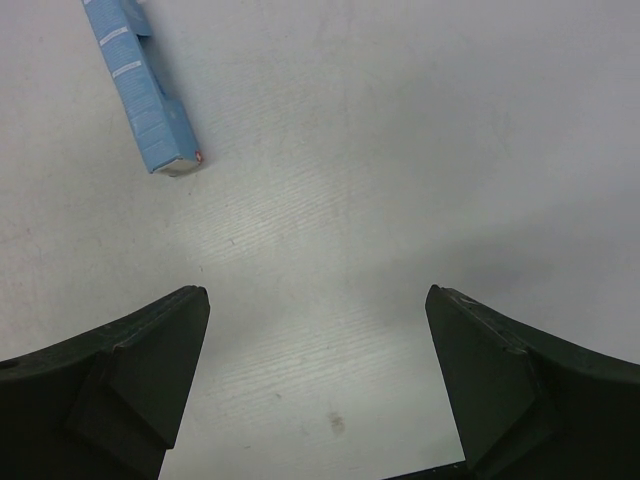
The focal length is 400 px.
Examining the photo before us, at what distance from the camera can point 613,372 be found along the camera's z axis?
67 mm

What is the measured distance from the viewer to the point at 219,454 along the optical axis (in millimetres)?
355

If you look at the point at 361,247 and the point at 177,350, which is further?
the point at 361,247

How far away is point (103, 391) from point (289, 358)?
0.888 ft

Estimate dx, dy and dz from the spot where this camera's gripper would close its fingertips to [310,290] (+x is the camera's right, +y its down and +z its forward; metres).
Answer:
(-0.003, 0.025, 0.187)

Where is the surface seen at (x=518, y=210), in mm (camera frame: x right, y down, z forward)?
(157, -22, 306)

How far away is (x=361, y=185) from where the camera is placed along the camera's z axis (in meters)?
0.33

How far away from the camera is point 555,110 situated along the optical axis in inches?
11.79

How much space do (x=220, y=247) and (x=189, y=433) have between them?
0.17m

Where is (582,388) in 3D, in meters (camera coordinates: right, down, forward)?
(0.043, 0.024, 0.063)

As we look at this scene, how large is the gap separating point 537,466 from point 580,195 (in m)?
0.28

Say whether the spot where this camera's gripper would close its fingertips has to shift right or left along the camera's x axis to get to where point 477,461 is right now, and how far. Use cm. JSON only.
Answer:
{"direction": "right", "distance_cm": 4.6}

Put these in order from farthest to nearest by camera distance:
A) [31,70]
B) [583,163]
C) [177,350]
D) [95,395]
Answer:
[31,70], [583,163], [177,350], [95,395]

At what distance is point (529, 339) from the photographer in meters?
0.09

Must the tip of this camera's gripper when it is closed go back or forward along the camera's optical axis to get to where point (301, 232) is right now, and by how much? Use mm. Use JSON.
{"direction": "forward", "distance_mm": 187}

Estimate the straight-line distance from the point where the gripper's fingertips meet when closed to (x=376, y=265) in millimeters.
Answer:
184

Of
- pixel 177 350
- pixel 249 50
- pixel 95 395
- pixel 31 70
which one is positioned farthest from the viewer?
pixel 31 70

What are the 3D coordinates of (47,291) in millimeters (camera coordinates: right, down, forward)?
(-264, 51, 381)

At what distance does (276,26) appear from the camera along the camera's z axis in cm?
33.4

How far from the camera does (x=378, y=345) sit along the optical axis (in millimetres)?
328

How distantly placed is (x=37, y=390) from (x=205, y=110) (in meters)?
0.32

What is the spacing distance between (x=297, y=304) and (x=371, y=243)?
8.2 centimetres

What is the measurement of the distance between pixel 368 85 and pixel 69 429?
312 millimetres

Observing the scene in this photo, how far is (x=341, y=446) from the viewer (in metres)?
0.34

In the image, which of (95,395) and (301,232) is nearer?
(95,395)

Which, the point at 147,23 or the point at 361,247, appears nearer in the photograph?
the point at 361,247

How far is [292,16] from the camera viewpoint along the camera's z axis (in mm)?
332
